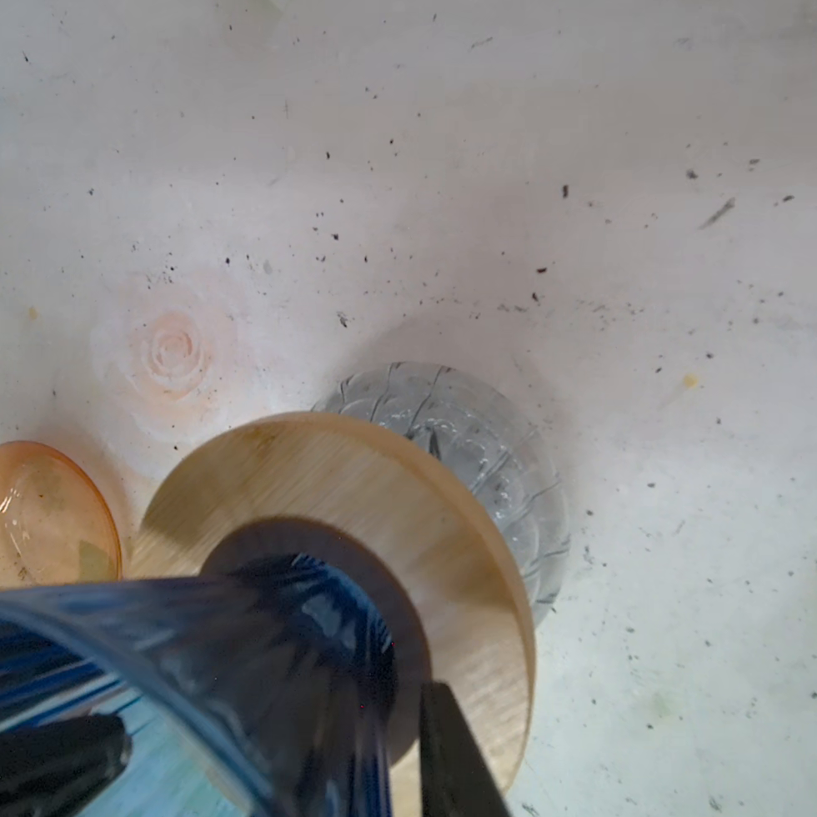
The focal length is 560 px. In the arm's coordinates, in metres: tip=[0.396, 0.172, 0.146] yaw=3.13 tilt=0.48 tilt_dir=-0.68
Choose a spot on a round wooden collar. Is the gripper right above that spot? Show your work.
Round wooden collar: pixel (317, 468)
Spot straight below the gripper: (370, 716)
Error right in the image ≈ -0.021 m
Error up in the image ≈ 0.032 m
Image right, in the arm's axes = (cos(yaw), sin(yaw)) = (cos(3.13), sin(3.13)) = (-1.000, 0.012)
Image up, in the arm's axes = (-sin(yaw), cos(yaw)) = (-0.012, -1.000)
Move = error right × image right + error up × image up = -0.021 × (-1.000, 0.012) + 0.032 × (-0.012, -1.000) = (0.021, -0.032) m
New position = tip + move = (0.396, 0.172) + (0.021, -0.032) = (0.417, 0.140) m
Distance to move = √(0.021² + (-0.032)²) = 0.038 m
Lined up (within 0.02 m)? 0.038 ≥ 0.02, so no
